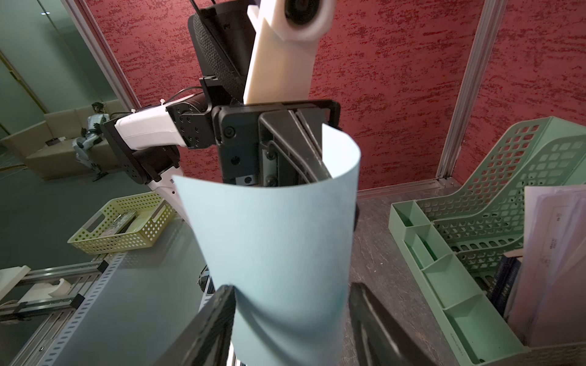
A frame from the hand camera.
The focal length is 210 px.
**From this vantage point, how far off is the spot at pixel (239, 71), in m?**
0.186

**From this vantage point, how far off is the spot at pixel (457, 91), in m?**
0.643

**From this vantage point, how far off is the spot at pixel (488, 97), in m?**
0.589

